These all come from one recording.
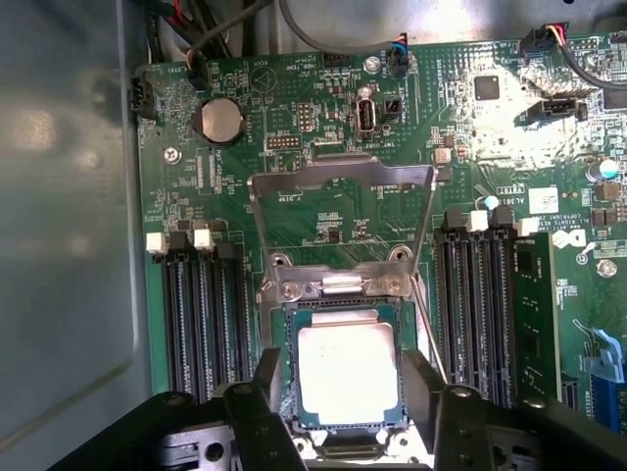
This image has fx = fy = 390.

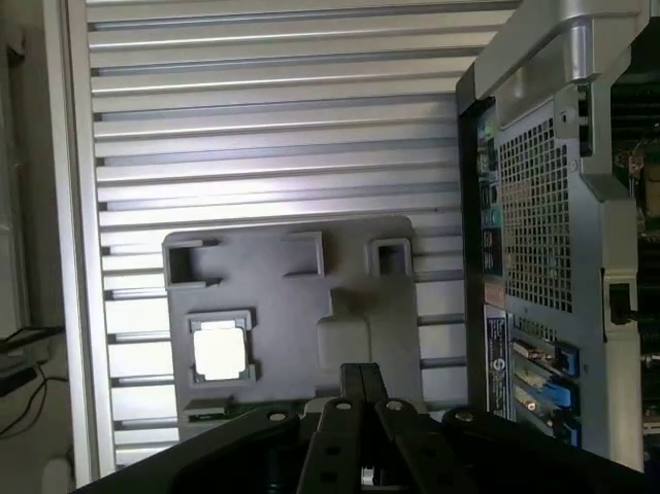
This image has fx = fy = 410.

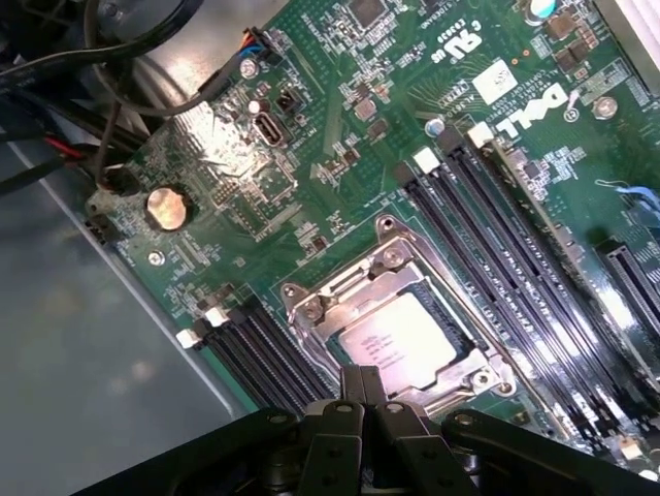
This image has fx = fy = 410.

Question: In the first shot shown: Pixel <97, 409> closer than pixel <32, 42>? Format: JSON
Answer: {"answer": false}

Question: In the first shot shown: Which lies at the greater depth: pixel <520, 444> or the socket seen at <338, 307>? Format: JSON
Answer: {"answer": "socket seen at <338, 307>"}

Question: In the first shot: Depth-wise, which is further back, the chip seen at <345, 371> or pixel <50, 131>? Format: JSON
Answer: {"answer": "chip seen at <345, 371>"}

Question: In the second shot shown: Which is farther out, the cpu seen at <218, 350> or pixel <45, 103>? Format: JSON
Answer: {"answer": "pixel <45, 103>"}

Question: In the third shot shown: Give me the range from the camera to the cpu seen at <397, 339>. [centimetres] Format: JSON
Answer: {"answer_cm": 18.4}

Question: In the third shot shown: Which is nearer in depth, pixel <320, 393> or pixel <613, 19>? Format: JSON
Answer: {"answer": "pixel <613, 19>"}

